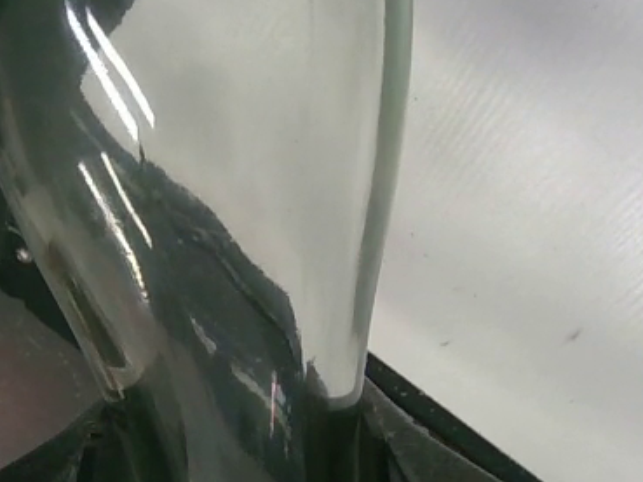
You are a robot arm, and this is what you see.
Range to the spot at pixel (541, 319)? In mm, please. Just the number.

358

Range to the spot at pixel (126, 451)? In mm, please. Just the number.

115

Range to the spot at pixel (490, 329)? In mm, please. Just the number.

371

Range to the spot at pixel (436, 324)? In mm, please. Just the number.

381

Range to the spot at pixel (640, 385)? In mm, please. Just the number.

353

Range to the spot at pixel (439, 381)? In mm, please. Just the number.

397

